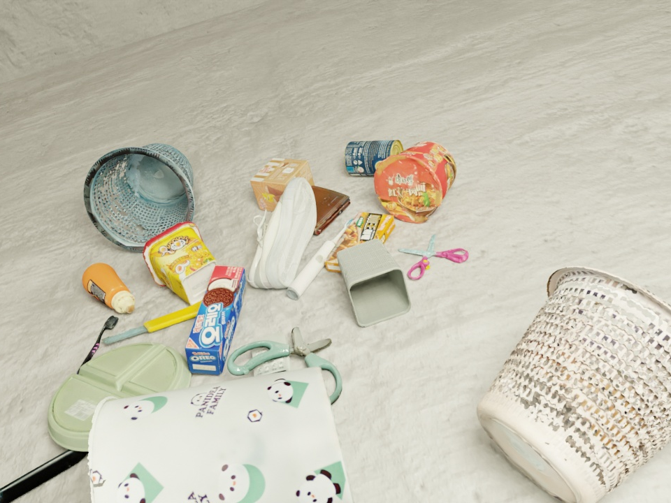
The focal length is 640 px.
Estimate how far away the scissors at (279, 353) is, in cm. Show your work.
Edge pixels: (228, 357), (342, 390)
Physical size across the line of sight ~ 17.4 cm
Size in the image = sqrt((342 - 228)**2 + (390 - 357)**2) = 119 px
Depth = focal length * physical size / size in the image = 640 * 17.4 / 119 = 93.6 cm
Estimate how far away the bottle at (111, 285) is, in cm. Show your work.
Edge pixels: (85, 269), (134, 307)
Physical size across the line of sight ~ 11.8 cm
Size in the image = sqrt((134 - 85)**2 + (307 - 269)**2) = 62 px
Depth = focal length * physical size / size in the image = 640 * 11.8 / 62 = 121.8 cm
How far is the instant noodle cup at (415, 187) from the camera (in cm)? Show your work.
Edge pixels: (373, 177), (455, 177)
Physical size across the line of sight ~ 15.4 cm
Size in the image = 455 - 373 = 82 px
Depth = focal length * physical size / size in the image = 640 * 15.4 / 82 = 120.2 cm
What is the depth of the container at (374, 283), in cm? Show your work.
Edge pixels: (362, 243), (385, 320)
Physical size across the line of sight ~ 13.1 cm
Size in the image = sqrt((385 - 362)**2 + (320 - 243)**2) = 80 px
Depth = focal length * physical size / size in the image = 640 * 13.1 / 80 = 104.8 cm
